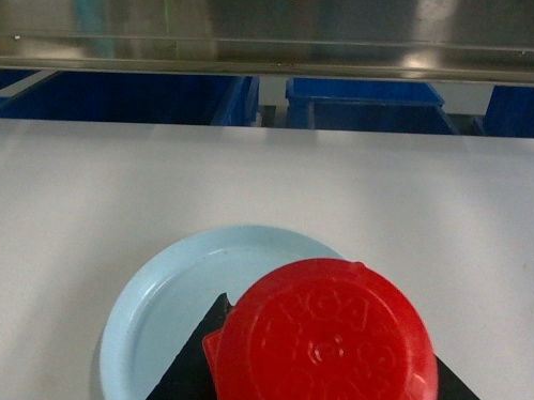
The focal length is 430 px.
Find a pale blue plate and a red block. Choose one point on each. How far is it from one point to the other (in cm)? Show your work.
Pale blue plate: at (170, 310), depth ≈ 29.8 cm
Red block: at (327, 364), depth ≈ 6.1 cm
Offset in the image plane ≈ 8.8 cm
Depth offset = 29.8 − 6.1 = 23.7 cm
Distance = √(offset in the image plane² + depth offset²) = √(8.8² + 23.7²) = 25.3 cm
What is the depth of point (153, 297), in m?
0.302
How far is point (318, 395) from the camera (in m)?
0.059
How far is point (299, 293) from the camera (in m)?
0.067
